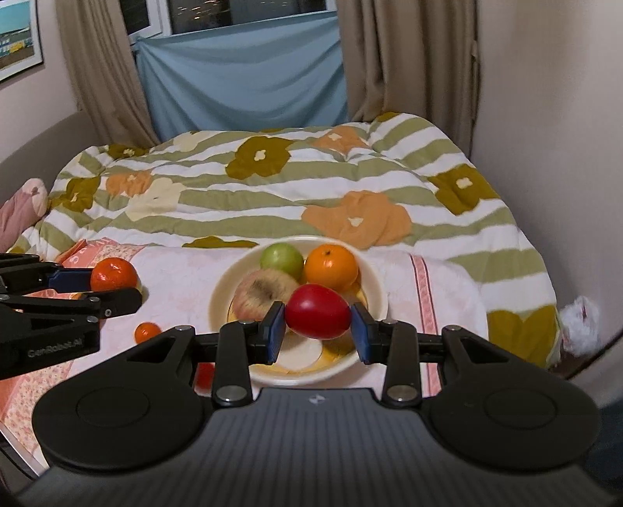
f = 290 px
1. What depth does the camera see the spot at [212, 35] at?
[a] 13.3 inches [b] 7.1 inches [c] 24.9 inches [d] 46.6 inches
d
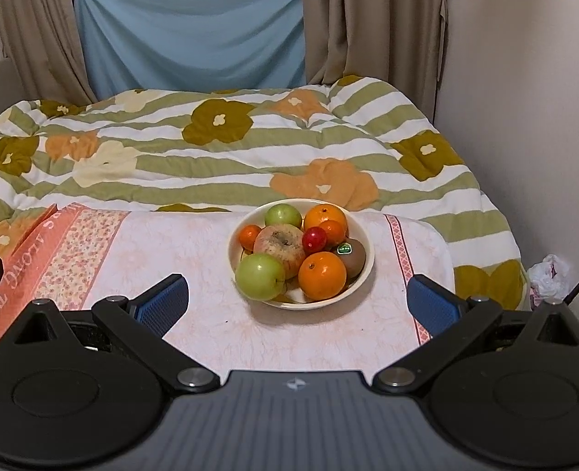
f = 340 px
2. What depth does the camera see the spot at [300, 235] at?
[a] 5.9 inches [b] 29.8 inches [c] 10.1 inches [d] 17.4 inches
d
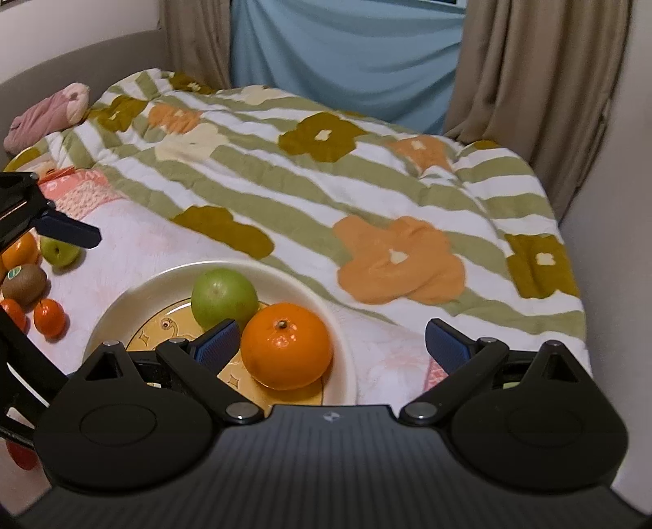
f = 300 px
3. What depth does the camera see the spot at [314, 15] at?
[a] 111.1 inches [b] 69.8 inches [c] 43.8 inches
c
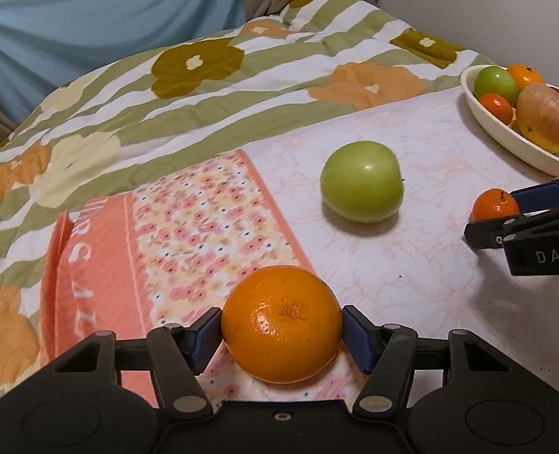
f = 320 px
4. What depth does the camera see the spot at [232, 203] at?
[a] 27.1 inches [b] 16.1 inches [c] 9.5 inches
c
